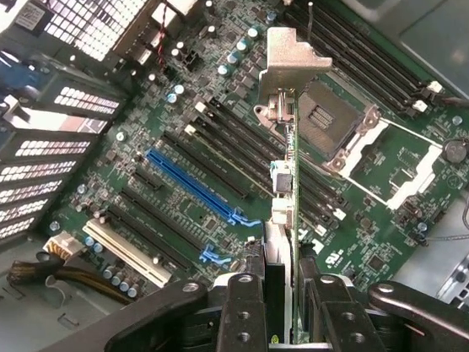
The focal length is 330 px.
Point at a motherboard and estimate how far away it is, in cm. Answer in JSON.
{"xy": [166, 203], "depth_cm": 29.6}
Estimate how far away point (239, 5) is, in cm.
29.0
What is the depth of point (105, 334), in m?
0.078
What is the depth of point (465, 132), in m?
0.299
